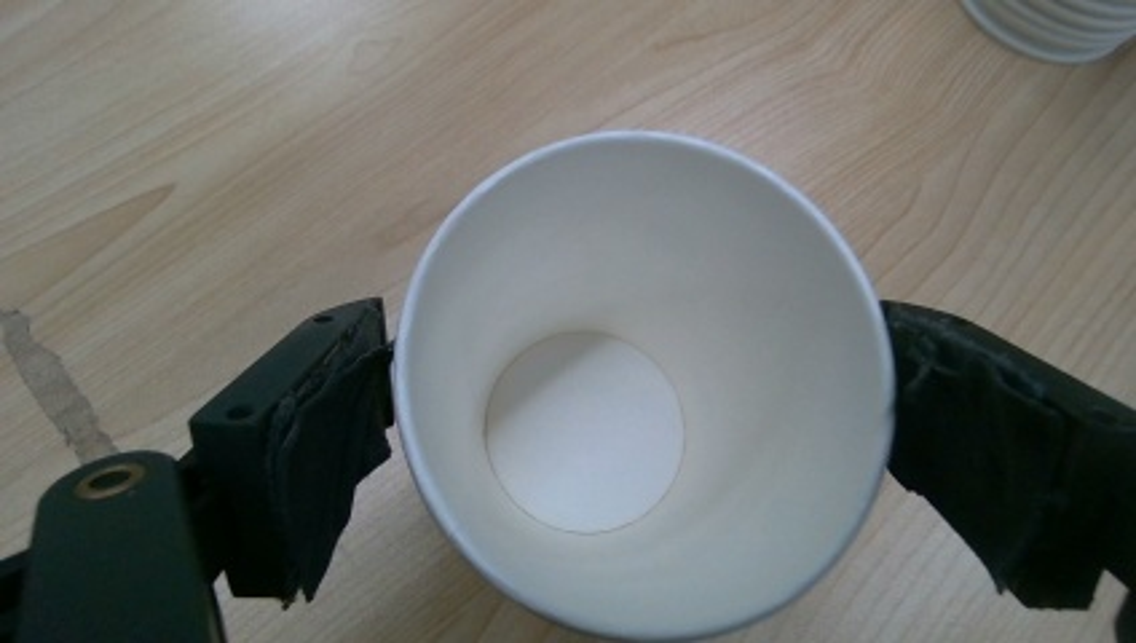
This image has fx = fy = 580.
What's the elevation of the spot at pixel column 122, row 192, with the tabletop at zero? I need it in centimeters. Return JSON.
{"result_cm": 0.0}
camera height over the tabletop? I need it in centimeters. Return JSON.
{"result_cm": 15.7}
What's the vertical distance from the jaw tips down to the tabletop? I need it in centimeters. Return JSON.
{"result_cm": 4.9}
